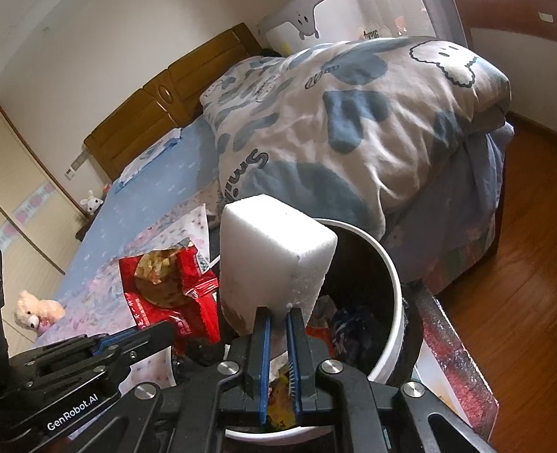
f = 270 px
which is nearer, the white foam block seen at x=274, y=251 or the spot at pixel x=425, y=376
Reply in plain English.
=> That's the white foam block seen at x=274, y=251.
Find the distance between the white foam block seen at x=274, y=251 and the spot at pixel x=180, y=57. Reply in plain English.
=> Approximately 2433 millimeters.
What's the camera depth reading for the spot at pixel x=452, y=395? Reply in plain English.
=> Around 285 millimeters.
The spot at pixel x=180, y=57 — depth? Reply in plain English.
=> It's 1865 millimeters away.
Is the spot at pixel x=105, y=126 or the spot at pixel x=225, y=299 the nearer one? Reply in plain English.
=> Looks like the spot at pixel x=225, y=299.
